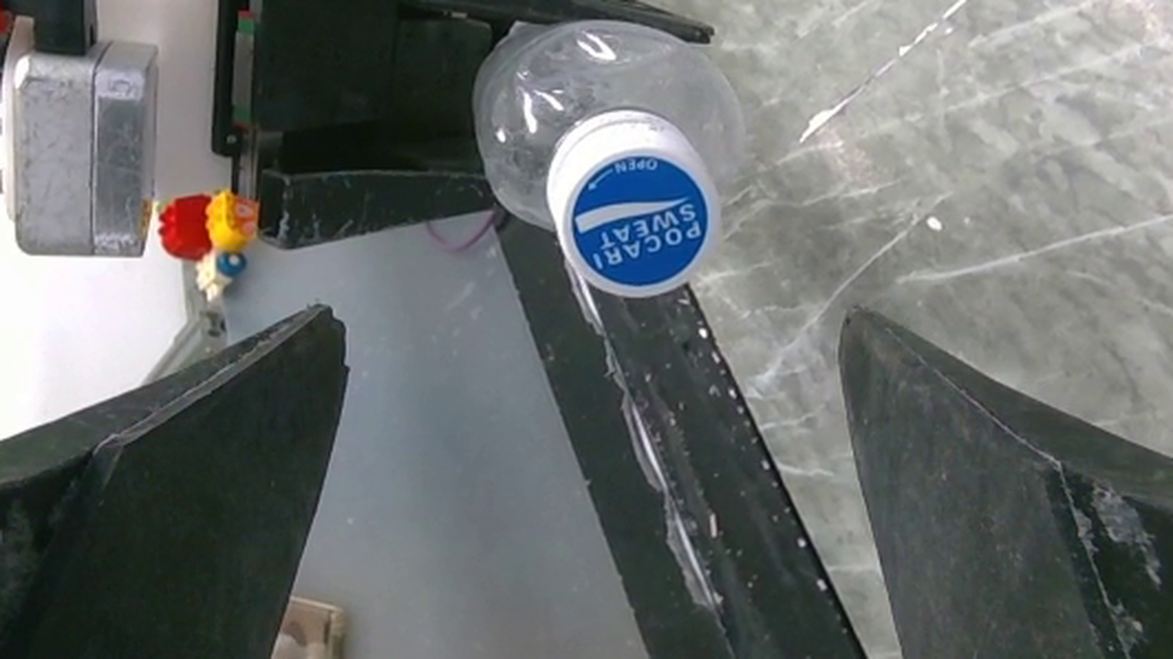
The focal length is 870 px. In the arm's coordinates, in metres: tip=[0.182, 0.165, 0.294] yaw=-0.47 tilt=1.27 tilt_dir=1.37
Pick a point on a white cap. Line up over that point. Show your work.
White cap: at (633, 199)
Where the gripper would land: (1075, 416)
Gap right in the image ≈ 0.008 m (measured parallel to the ground, though from here the point appears left of the landing spot)
Gap up in the image ≈ 0.021 m
Image right, in the arm's axes = (cos(yaw), sin(yaw)) = (cos(-0.47), sin(-0.47)) = (0.892, -0.453)
Image up, in the arm's axes = (-sin(yaw), cos(yaw)) = (0.453, 0.892)
Move = gap right × image right + gap up × image up = 0.008 × (0.892, -0.453) + 0.021 × (0.453, 0.892) = (0.017, 0.015) m
Target = tip + move = (0.182, 0.165) + (0.017, 0.015) = (0.199, 0.180) m
Length of the move = √(0.017² + 0.015²) = 0.023 m
Lined up before the move (within 0.02 m)? 0.023 ≥ 0.02, so no
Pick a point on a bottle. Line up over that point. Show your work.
Bottle: at (609, 122)
Where the gripper would land: (1075, 416)
Gap right in the image ≈ 0.001 m
Gap up in the image ≈ 0.038 m
Image right, in the arm's axes = (cos(yaw), sin(yaw)) = (cos(-0.47), sin(-0.47)) = (0.892, -0.453)
Image up, in the arm's axes = (-sin(yaw), cos(yaw)) = (0.453, 0.892)
Move = gap right × image right + gap up × image up = 0.001 × (0.892, -0.453) + 0.038 × (0.453, 0.892) = (0.018, 0.033) m
Target = tip + move = (0.182, 0.165) + (0.018, 0.033) = (0.200, 0.198) m
Length of the move = √(0.018² + 0.033²) = 0.038 m
Lined up before the move (within 0.02 m)? 0.038 ≥ 0.02, so no
